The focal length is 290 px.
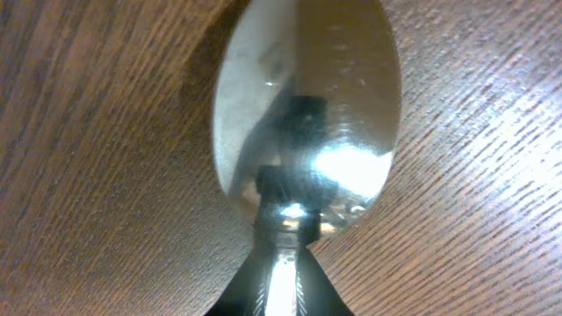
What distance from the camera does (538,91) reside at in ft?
0.234

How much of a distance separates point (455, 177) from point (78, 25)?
0.106m

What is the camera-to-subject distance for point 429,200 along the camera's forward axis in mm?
84

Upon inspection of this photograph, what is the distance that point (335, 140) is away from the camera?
7.2cm

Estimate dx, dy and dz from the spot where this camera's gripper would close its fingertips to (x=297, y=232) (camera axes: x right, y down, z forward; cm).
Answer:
(0.6, -1.3, -1.3)

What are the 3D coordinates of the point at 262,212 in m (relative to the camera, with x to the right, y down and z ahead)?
(-0.005, 0.016, 0.080)

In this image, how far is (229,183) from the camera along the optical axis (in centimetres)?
7.8

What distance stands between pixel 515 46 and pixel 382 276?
0.250 ft

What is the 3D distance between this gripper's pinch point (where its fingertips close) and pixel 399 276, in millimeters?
42

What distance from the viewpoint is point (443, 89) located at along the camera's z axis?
71mm

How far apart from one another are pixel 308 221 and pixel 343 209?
0.41 inches

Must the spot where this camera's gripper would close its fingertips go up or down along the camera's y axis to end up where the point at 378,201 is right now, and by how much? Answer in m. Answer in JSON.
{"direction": "up", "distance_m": 0.022}

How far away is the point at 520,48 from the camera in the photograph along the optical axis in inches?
2.65

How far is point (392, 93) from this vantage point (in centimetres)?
6.9

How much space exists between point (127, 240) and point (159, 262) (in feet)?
0.042

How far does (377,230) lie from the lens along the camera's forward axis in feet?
0.293

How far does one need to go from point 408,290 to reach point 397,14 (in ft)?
0.291

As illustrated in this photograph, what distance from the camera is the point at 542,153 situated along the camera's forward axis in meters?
0.078

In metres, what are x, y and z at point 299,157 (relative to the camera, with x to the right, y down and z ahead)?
(0.005, 0.000, 0.073)

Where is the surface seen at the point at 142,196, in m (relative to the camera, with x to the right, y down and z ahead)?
(-0.041, 0.012, 0.086)

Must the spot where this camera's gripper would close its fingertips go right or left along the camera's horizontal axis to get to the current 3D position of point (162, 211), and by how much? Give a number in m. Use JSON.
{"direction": "left", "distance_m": 0.036}

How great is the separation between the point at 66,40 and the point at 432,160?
100mm

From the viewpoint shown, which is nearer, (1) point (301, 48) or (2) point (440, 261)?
(1) point (301, 48)

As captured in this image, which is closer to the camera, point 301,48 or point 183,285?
point 301,48

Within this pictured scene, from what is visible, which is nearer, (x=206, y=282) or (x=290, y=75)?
(x=290, y=75)
